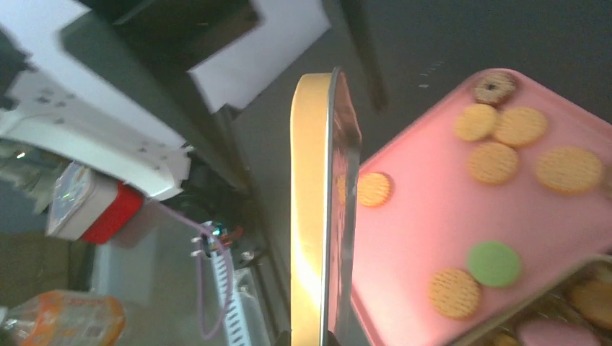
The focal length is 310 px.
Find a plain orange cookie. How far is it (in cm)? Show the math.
Pixel: (374, 185)
Opposite edges: (374, 172), (374, 207)
Span in the image = 207 - 172 = 35 px
True span ~ 4.6 cm
Distance from the camera = focal length * true span / span in the image = 310 * 4.6 / 35 = 40.7 cm
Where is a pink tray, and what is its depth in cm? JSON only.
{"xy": [444, 213], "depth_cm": 34.4}
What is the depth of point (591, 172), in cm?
27.4
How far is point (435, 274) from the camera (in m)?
0.32
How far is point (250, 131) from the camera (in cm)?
63.4
